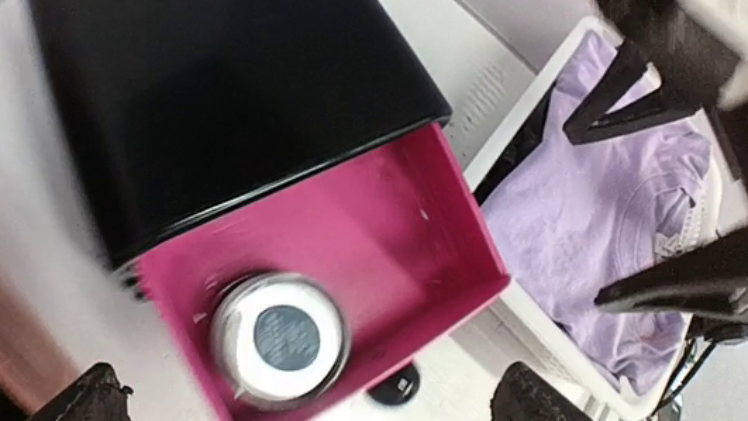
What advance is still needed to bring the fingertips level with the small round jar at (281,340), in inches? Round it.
3 in
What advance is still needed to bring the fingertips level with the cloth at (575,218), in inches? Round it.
10 in
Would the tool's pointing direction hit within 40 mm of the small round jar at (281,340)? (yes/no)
No
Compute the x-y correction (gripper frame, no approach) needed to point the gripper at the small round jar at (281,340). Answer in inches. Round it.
1 in to the left / 3 in down
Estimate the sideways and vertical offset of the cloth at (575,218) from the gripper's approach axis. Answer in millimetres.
223 mm to the right / 124 mm down
